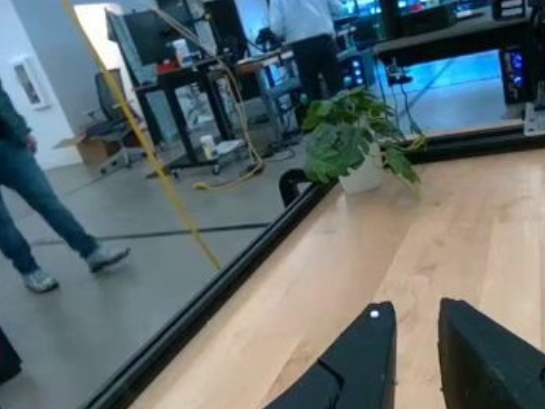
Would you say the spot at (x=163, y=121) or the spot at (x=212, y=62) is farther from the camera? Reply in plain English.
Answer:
The more distant is the spot at (x=163, y=121).
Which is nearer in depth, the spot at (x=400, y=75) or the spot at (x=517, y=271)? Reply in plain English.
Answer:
The spot at (x=517, y=271), it seems.
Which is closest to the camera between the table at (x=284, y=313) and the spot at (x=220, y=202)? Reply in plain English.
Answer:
Closer: the table at (x=284, y=313)
